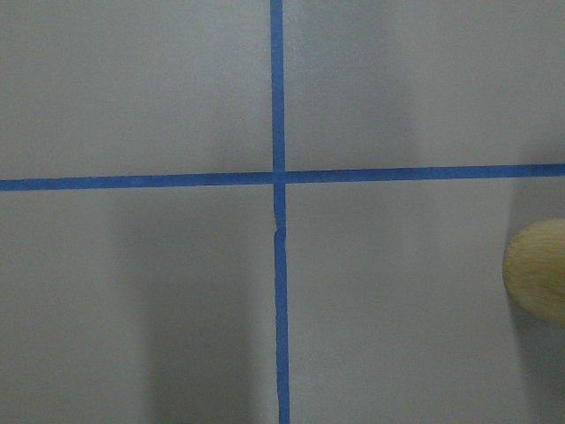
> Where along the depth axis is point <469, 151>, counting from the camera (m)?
0.335 m
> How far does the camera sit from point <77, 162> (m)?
0.347 m
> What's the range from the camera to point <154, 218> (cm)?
34.4 cm
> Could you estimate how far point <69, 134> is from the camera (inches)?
13.7 in
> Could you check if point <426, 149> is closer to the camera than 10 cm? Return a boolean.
false
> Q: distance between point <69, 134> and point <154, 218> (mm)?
102 mm
